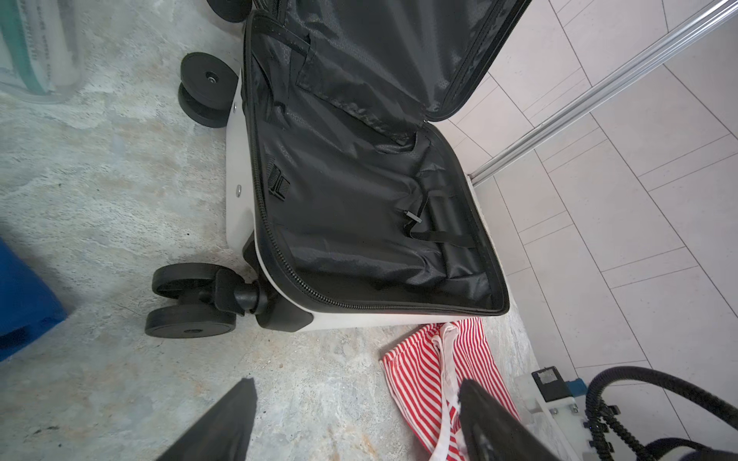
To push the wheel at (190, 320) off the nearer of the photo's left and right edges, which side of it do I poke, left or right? right
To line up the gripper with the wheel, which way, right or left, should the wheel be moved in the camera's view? right
